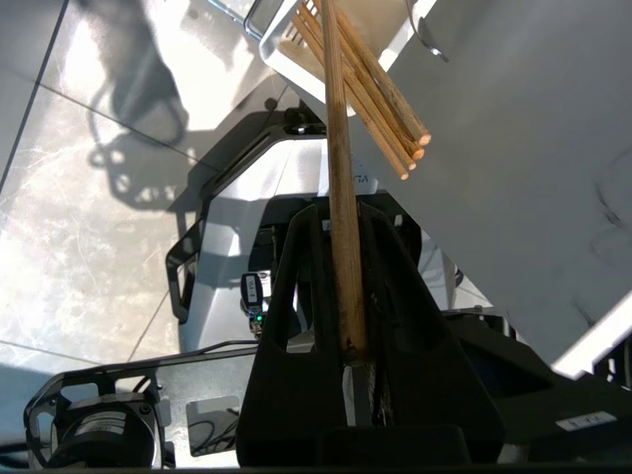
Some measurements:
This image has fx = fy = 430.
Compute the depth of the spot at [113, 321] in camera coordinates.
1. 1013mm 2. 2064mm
1.
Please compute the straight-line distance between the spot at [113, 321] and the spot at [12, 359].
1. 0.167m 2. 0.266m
2.
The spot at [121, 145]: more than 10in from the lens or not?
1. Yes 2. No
1.
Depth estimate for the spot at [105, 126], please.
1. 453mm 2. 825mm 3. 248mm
2.
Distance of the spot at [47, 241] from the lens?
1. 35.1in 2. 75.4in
1.
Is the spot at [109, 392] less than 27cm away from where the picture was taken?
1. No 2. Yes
1.
